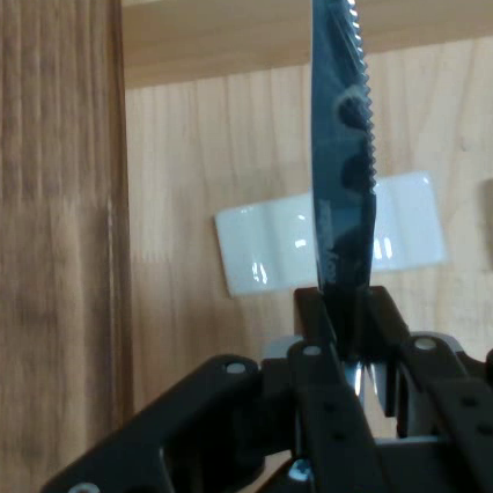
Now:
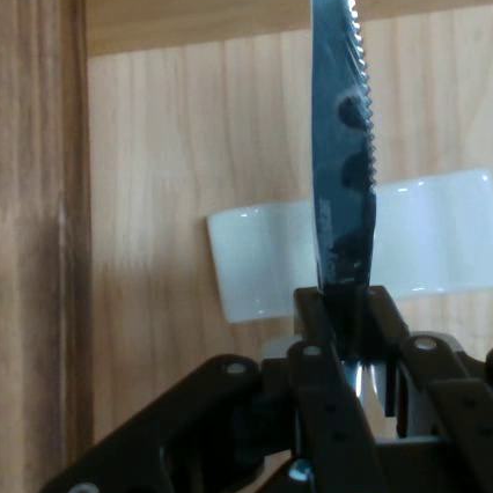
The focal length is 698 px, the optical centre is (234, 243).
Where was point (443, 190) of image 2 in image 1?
[395, 188]
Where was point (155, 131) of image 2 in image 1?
[173, 148]
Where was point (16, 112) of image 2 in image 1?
[77, 133]
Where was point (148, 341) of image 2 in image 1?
[169, 315]
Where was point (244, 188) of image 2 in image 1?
[244, 191]
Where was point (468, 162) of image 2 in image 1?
[416, 168]
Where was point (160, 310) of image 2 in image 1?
[178, 290]
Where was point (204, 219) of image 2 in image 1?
[212, 216]
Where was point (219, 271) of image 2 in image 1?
[224, 255]
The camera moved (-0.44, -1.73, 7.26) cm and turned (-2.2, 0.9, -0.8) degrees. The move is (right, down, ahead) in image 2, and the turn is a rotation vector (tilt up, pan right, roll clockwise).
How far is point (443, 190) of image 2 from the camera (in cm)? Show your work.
In image 1: (395, 188)
Lens distortion: small
Corrected for the turn = (395, 188) rotated by (2.2, -0.9, 0.8) degrees = (385, 163)
Disparity in x = 385 - 443 = -58 px
Pixels from centre = 385 - 234 = 151 px
Depth = (focal length × move right - pixels from centre × move ahead) / disparity = (698 × (-0.44) - 151 × 7.26) / (-58) = (-307.12 - 1096.26) / (-58) = -1403.38 / (-58) = 24.2 cm
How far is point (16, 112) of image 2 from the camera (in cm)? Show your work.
In image 1: (77, 133)
Lens distortion: small
Corrected for the turn = (77, 133) rotated by (2.2, -0.9, 0.8) degrees = (66, 103)
Disparity in x = 66 - 16 = 50 px
Pixels from centre = 66 - 234 = -168 px
Depth = (focal length × move right - pixels from centre × move ahead) / disparity = (698 × (-0.44) - (-168) × 7.26) / 50 = (-307.12 - (-1219.68)) / 50 = 912.56 / 50 = 18.3 cm
